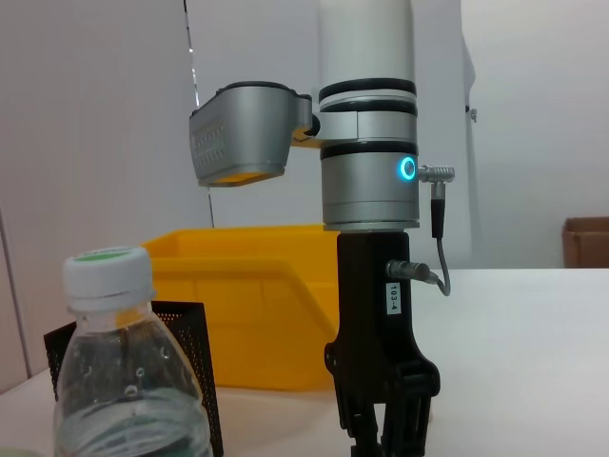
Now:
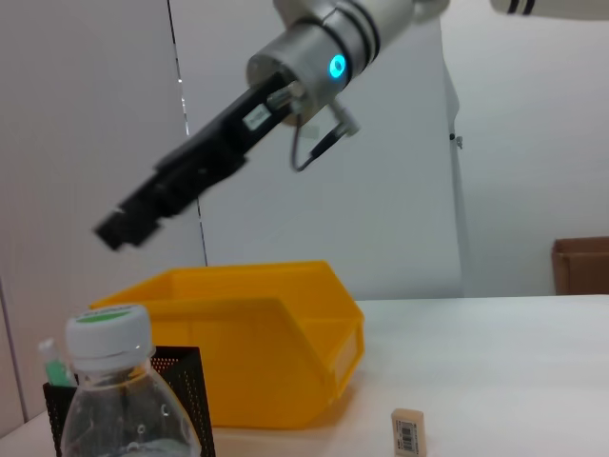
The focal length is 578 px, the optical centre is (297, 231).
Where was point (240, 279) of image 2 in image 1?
[247, 240]
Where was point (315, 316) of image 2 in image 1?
[323, 280]
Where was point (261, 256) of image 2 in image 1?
[269, 222]
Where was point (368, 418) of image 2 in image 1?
hidden
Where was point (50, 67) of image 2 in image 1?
[57, 16]
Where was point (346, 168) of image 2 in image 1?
hidden
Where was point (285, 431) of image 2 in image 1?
[290, 393]
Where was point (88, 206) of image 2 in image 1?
[94, 162]
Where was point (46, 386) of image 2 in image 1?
[47, 335]
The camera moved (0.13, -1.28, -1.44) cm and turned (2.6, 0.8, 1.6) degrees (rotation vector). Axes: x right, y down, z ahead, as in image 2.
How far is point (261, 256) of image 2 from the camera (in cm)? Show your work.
Match in image 1: (269, 222)
Lens distortion: small
With the camera's turn undone = (269, 222) rotated by (-2.6, -0.8, -1.6) degrees = (261, 249)
Parallax in y = 249 - 256 = -7 px, too small to triangulate
Depth by eye ≈ 92.1 cm
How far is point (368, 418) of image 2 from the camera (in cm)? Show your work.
Match in image 1: hidden, so can't triangulate
Depth by eye ≈ 50.1 cm
